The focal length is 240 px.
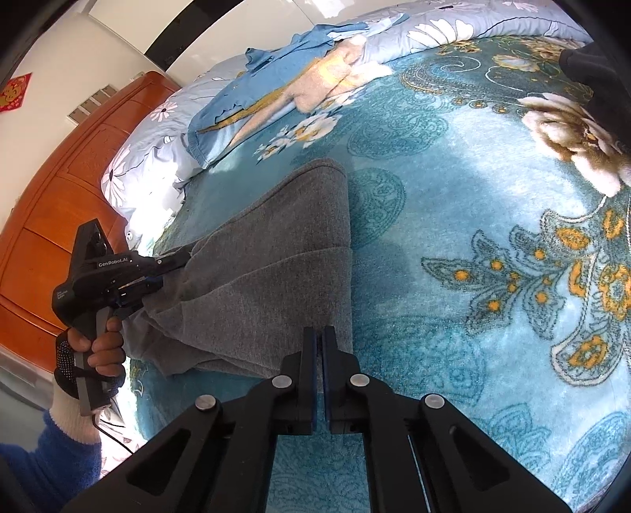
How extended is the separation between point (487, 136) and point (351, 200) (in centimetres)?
14.9

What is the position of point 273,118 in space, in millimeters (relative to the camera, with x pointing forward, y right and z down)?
(430, -86, -322)

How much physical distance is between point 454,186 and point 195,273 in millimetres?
259

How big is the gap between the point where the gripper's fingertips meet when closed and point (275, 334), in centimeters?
3.6

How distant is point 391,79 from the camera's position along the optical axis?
0.282 m

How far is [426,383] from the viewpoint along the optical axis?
0.380 feet

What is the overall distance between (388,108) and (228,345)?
0.320 metres

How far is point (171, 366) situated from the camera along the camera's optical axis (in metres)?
0.234

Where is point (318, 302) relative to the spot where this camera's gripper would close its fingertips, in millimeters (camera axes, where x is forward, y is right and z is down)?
(15, 1, -18)

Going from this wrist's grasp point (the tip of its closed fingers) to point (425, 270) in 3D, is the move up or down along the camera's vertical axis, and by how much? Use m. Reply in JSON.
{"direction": "up", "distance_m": 0.037}

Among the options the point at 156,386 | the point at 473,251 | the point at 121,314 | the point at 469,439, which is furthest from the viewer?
the point at 156,386

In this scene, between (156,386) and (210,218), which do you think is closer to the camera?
(156,386)

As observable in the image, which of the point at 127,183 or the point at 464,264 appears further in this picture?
the point at 127,183

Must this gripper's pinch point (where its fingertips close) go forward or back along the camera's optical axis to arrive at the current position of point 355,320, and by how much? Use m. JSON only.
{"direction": "forward", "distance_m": 0.029}

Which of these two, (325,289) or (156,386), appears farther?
(156,386)

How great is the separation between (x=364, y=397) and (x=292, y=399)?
0.95 inches

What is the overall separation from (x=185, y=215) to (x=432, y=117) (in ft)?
1.713

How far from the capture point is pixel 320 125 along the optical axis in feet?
1.071

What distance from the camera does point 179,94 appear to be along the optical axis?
775mm

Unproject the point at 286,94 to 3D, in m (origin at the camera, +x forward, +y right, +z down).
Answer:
(0.363, -0.053, -0.334)

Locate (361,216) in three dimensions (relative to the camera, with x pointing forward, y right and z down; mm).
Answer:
(193, 38, -45)

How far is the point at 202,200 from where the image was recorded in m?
0.467

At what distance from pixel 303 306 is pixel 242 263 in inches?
3.34

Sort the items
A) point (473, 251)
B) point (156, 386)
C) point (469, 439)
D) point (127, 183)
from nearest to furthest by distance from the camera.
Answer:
point (469, 439) → point (473, 251) → point (156, 386) → point (127, 183)

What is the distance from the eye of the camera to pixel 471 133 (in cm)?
16.4

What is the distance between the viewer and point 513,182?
0.412 ft

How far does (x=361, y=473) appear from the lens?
0.354 feet
